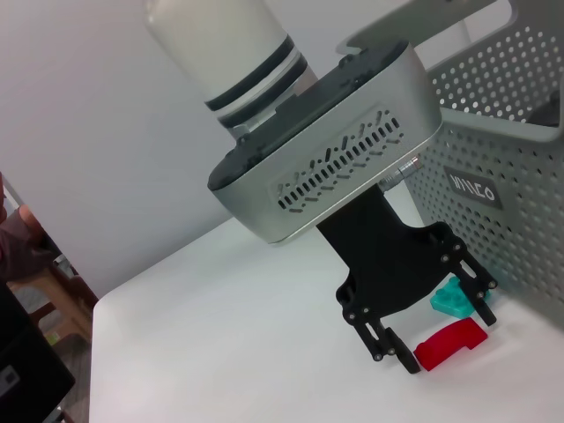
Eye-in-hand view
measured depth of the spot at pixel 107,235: 73.8 cm.
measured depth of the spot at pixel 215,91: 26.4 cm.
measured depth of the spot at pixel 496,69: 50.0 cm.
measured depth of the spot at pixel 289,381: 41.7 cm.
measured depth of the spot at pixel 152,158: 71.9 cm.
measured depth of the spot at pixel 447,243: 31.4 cm.
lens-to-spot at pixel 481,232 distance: 36.2 cm.
